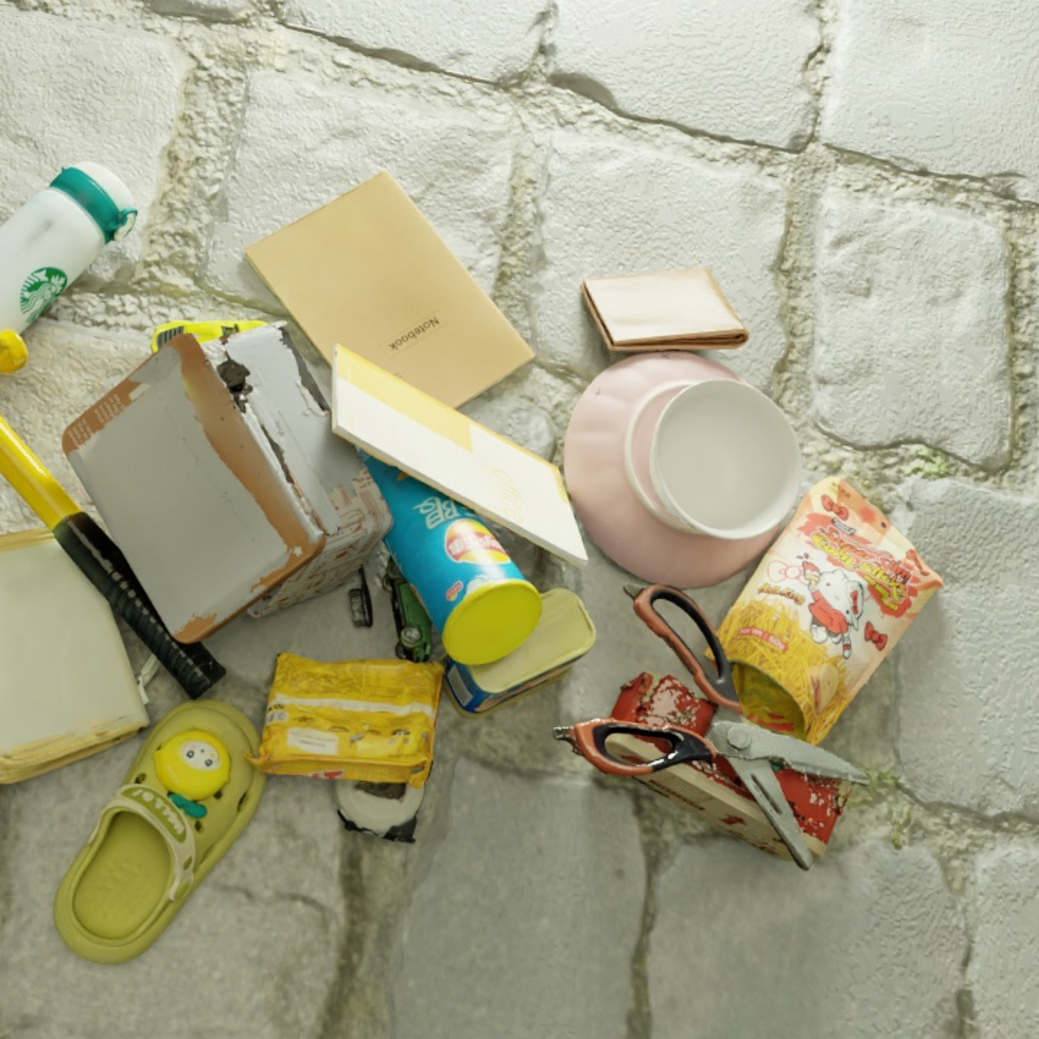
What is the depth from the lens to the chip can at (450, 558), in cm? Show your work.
Opposite edges: (359, 451), (484, 664)
Real span parallel to the image plane ~ 17.4 cm
Span in pixels = sqrt((484 - 359)**2 + (664 - 451)**2) = 247 px
Focal length ~ 1320 px
Distance = focal length * real span / span in pixels = 1320 * 17.4 / 247 = 93.0 cm
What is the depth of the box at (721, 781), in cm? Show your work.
Opposite edges: (613, 705), (832, 837)
Real span parallel to the image plane ~ 18.3 cm
Span in pixels = sqrt((832 - 613)**2 + (837 - 705)**2) = 256 px
Distance = focal length * real span / span in pixels = 1320 * 18.3 / 256 = 94.4 cm
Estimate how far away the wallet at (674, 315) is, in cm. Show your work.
Opposite edges: (594, 321), (733, 308)
Real span parallel to the image plane ~ 11.4 cm
Span in pixels = sqrt((733 - 594)**2 + (321 - 308)**2) = 140 px
Distance = focal length * real span / span in pixels = 1320 * 11.4 / 140 = 107.5 cm
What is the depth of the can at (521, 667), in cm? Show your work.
Opposite edges: (452, 702), (586, 609)
Real span parallel to the image plane ~ 11.8 cm
Span in pixels = sqrt((586 - 452)**2 + (702 - 609)**2) = 163 px
Distance = focal length * real span / span in pixels = 1320 * 11.8 / 163 = 95.6 cm
